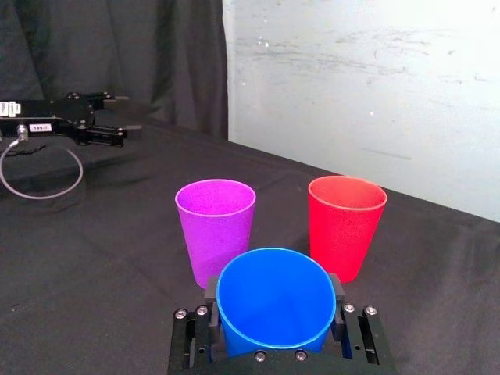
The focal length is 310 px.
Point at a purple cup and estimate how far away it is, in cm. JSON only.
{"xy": [216, 227], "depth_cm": 22.2}
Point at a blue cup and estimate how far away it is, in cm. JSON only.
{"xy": [273, 301], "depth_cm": 18.8}
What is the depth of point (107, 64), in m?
0.78
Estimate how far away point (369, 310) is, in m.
0.15
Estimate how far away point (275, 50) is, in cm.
82.3
